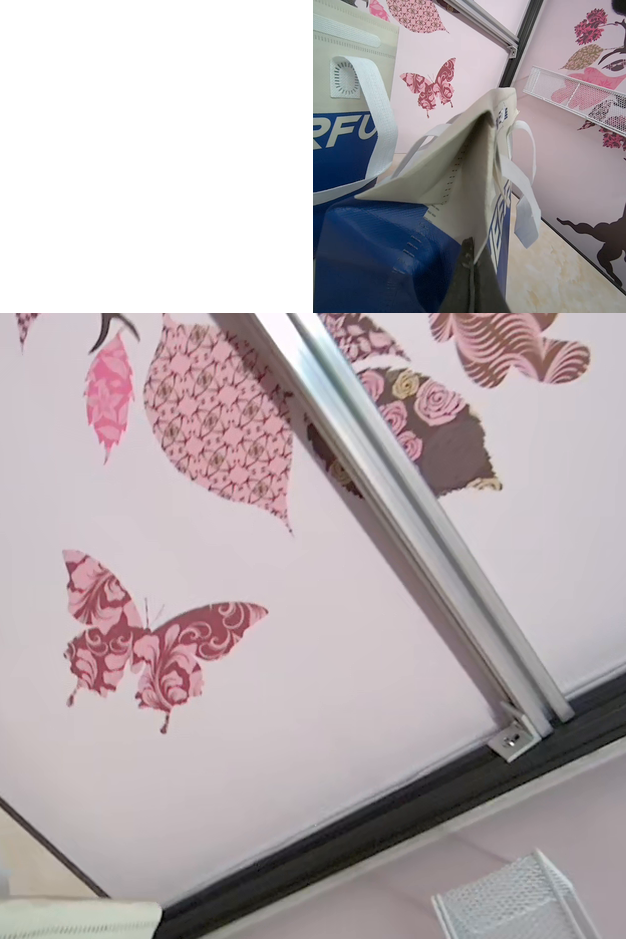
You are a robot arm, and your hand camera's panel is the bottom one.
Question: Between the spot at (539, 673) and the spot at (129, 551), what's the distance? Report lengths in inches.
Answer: ~13.5 in.

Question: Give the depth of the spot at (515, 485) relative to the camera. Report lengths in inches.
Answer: ~23.6 in.

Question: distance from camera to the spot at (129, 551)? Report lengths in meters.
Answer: ~0.548 m.

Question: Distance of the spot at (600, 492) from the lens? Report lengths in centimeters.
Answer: ~61.6 cm.

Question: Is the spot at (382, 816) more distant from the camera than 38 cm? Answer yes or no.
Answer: Yes.

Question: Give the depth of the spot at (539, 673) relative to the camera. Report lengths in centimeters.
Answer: ~65.9 cm.

